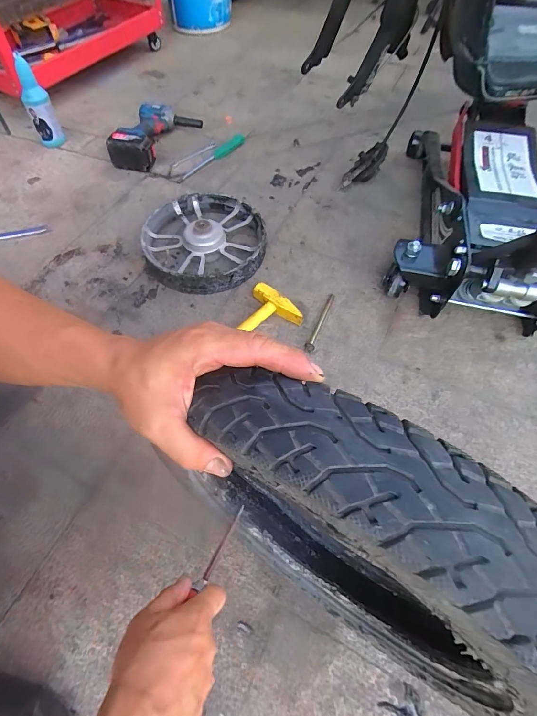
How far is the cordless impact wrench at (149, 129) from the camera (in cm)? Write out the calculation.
Edges: (110, 161), (202, 121)
Actual size across the line of sight ≈ 28.7 cm
Size in the image = sqrt((202 - 110)^2 + (161 - 121)^2) = 100 px
Focal length ≈ 350 px
Depth = focal length * actual size / size in the image = 350 * 28.7 / 100 = 100.5 cm
